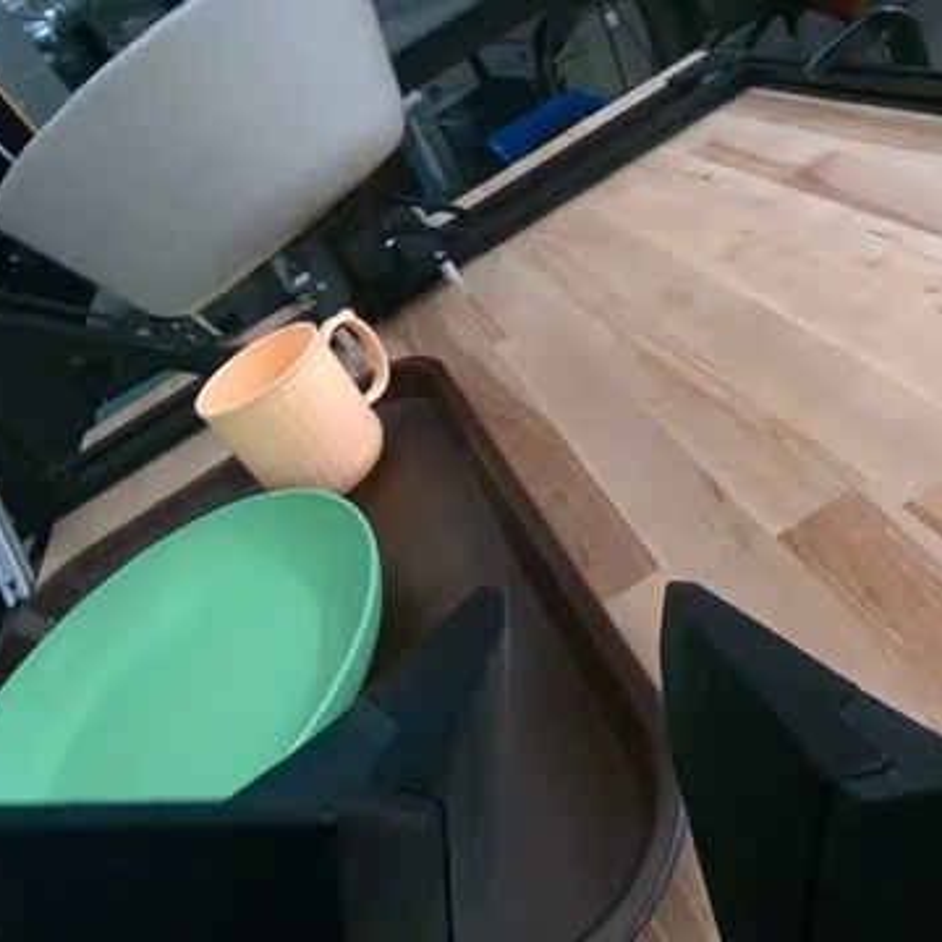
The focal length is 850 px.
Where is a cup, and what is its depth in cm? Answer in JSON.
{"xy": [283, 404], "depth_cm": 48.2}
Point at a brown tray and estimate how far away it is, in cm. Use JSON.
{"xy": [563, 786], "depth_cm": 30.3}
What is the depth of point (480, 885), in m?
0.079
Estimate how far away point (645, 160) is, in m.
0.732
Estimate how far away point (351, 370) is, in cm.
59.3
